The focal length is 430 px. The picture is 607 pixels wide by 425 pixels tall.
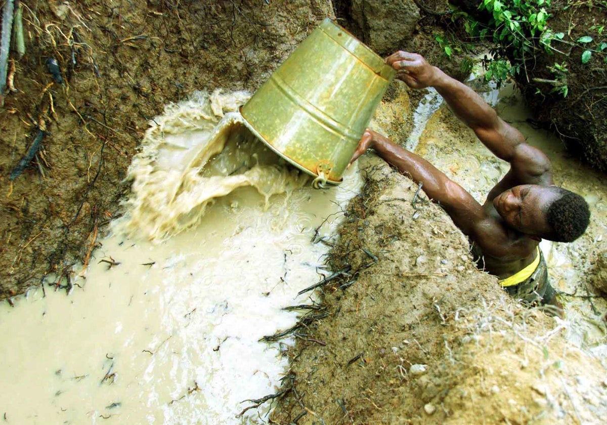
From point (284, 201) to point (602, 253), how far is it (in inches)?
102

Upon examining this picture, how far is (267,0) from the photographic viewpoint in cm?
295

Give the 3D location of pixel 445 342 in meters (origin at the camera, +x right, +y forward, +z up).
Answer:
(0.62, 1.85, -0.57)

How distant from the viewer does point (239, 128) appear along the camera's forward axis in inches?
108

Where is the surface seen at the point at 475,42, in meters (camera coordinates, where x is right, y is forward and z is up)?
(1.43, 3.56, 1.42)

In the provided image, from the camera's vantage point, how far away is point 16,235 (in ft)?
8.27

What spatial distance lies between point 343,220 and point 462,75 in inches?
72.4

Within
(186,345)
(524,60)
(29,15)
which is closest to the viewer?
(29,15)

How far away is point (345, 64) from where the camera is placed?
90.4 inches

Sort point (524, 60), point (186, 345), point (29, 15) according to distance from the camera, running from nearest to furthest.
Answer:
point (29, 15), point (186, 345), point (524, 60)

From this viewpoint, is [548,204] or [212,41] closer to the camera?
[548,204]

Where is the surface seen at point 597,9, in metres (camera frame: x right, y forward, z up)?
(2.11, 3.07, 1.46)

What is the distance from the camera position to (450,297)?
211 centimetres

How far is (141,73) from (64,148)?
67 centimetres

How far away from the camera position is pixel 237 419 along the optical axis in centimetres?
232

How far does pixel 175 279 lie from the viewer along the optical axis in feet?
8.72

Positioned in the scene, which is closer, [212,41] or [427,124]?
[212,41]

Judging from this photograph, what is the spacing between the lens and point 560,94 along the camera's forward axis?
336 centimetres

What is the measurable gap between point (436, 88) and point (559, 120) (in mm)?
1356

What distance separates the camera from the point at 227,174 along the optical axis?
2803 mm

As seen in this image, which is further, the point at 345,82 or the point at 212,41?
the point at 212,41

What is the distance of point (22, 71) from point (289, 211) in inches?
66.8

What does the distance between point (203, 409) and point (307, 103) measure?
177 cm
